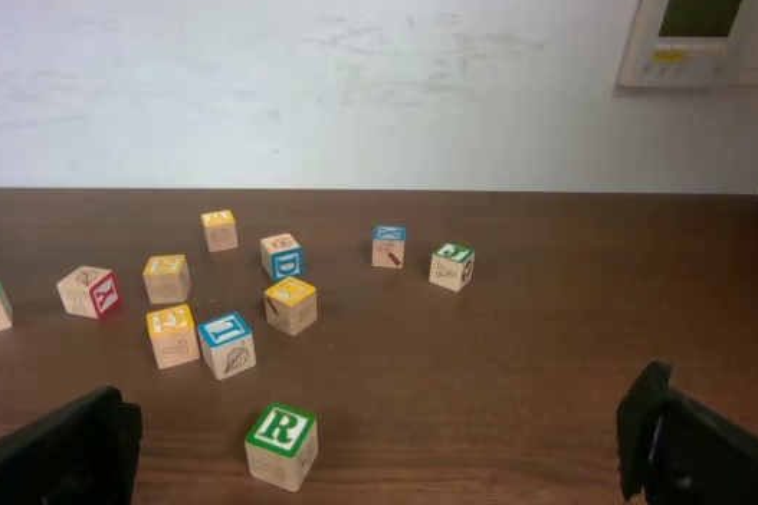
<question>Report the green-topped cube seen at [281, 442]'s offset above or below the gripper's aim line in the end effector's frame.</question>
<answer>down: 12.9 cm</answer>
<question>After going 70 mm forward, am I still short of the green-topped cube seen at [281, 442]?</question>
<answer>yes</answer>
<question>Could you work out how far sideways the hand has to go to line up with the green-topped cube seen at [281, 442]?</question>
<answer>left: 4.1 cm</answer>
